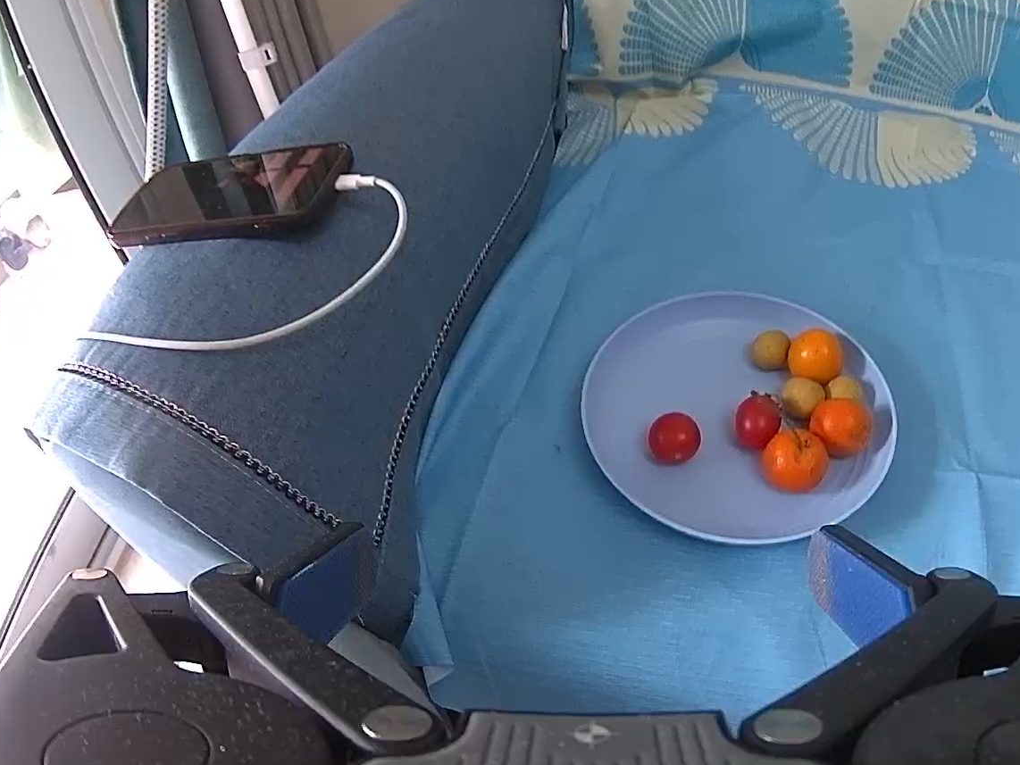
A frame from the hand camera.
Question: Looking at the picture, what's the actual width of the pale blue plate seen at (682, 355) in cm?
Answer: 20

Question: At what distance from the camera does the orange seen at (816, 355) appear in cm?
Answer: 41

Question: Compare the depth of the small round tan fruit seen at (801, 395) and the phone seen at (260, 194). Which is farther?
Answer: small round tan fruit

